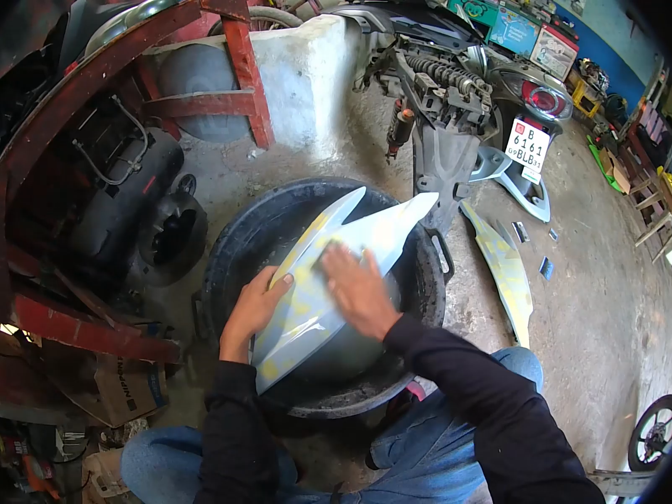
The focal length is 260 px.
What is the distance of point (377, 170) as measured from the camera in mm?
910

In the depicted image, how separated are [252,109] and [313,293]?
0.61 m

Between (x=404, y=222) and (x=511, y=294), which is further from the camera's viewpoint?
(x=511, y=294)

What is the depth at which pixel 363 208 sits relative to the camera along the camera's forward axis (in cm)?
52.5

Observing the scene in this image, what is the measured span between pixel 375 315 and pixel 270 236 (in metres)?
0.33

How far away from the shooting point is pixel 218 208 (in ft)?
2.72

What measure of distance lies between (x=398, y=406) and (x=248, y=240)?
22.32 inches

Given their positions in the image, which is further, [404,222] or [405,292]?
[405,292]

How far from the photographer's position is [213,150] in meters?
0.92

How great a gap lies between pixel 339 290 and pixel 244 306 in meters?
0.14

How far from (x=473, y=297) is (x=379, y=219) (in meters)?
0.47

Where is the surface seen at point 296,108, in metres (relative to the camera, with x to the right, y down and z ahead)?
(-0.121, -0.468, 0.740)

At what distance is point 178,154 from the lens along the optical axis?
0.71 m

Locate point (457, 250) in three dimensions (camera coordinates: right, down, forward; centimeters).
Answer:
(40.2, -0.8, 78.8)

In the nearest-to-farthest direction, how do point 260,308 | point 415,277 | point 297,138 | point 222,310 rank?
point 260,308 → point 222,310 → point 415,277 → point 297,138

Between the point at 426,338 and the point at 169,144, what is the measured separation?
2.878 feet

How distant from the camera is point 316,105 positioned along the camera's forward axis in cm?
71.8

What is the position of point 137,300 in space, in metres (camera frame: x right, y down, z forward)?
(-0.663, 0.158, 0.667)

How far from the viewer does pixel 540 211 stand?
2.604 feet

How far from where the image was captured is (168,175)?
2.315ft

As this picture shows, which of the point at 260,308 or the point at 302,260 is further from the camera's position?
the point at 302,260

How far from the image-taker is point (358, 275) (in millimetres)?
381

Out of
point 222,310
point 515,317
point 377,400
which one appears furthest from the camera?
point 515,317
